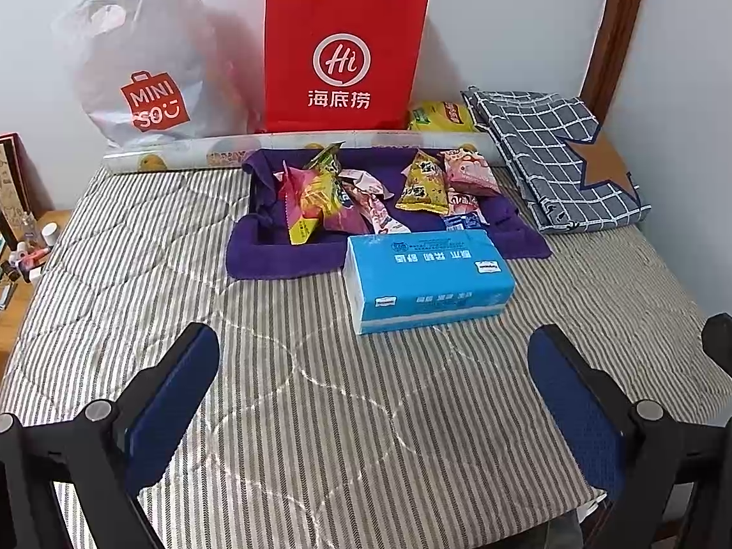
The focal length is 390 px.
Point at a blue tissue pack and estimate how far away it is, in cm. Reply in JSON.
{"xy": [428, 281], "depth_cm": 35.3}
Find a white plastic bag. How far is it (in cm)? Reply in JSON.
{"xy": [144, 61], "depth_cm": 43.5}
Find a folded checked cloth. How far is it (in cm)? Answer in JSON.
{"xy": [559, 156], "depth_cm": 62.0}
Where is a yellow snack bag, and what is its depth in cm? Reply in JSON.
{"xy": [440, 115], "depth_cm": 68.5}
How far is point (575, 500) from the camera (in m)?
0.241
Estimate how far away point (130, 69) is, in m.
0.439
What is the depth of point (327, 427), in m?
0.288
